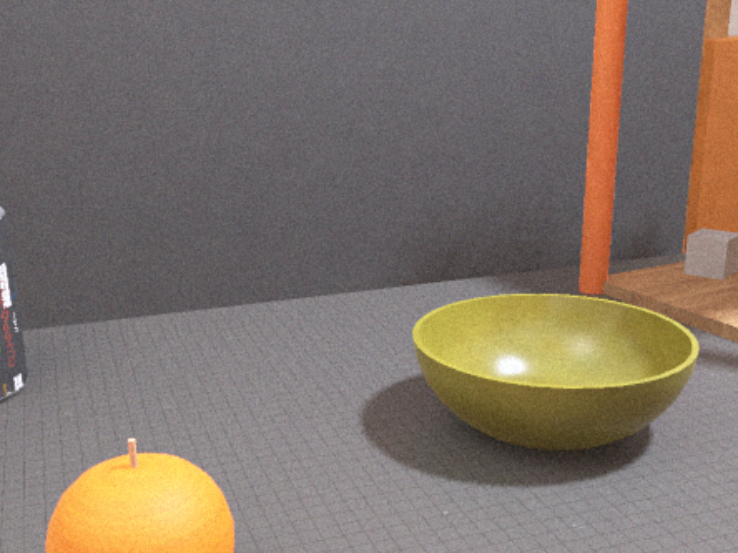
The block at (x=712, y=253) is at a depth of 0.709 metres.
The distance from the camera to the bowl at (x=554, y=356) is 0.534 metres.
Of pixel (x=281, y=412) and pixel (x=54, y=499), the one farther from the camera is pixel (x=281, y=412).
